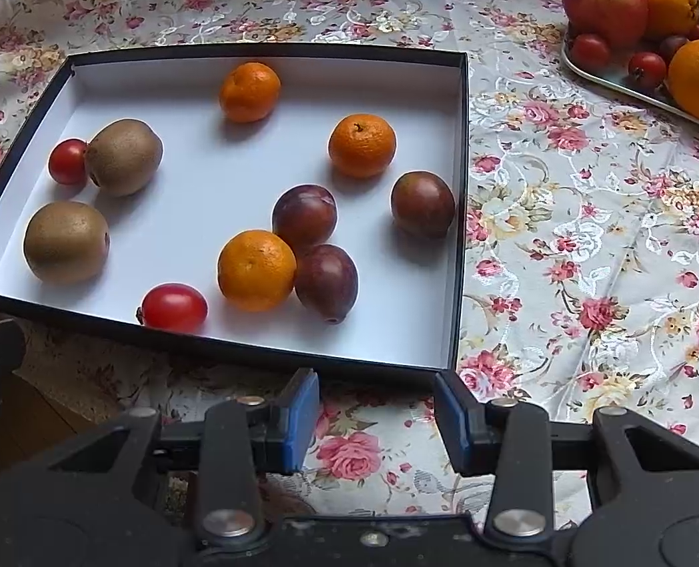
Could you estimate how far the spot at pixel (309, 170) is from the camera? Looks like 0.307m.
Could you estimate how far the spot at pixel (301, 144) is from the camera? Looks like 0.317m.
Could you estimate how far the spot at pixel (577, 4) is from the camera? Looks like 0.320m.
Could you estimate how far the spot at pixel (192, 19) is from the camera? Looks like 0.415m.
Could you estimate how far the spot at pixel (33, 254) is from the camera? Looks like 0.253m.
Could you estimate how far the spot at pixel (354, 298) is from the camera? Looks like 0.251m.
